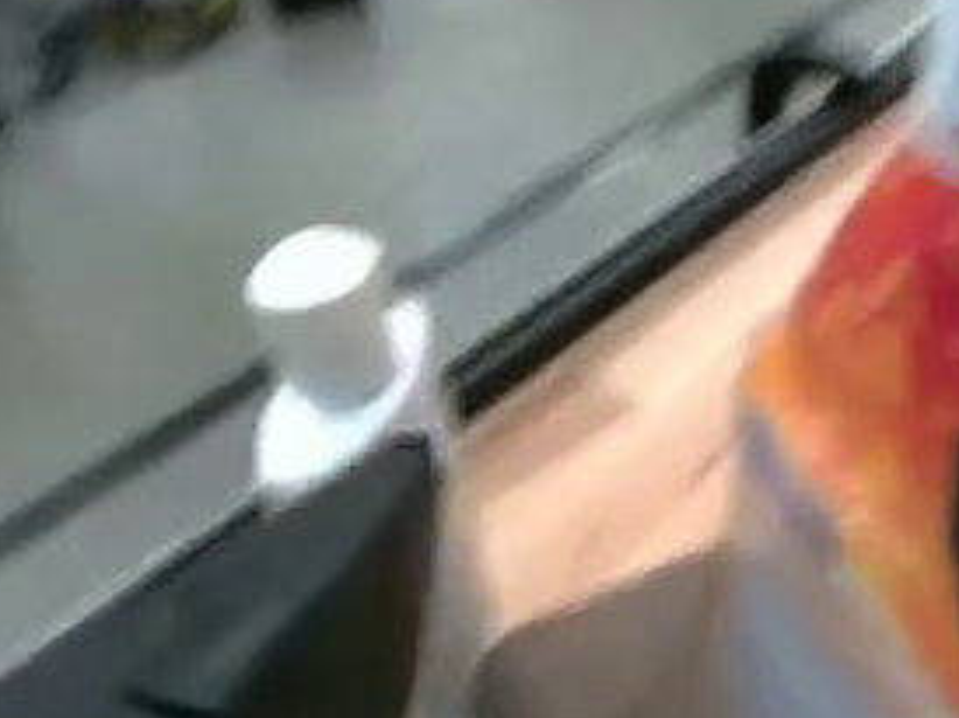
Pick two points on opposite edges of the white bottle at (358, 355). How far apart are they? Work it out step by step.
Real size ≈ 3.7 cm
Edges: (274, 370), (432, 342)
Size in pixels = √((432 - 274)² + (370 - 342)²) = 160 px
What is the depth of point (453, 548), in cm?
27.7
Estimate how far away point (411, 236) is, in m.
2.17
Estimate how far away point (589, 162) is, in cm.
233.0
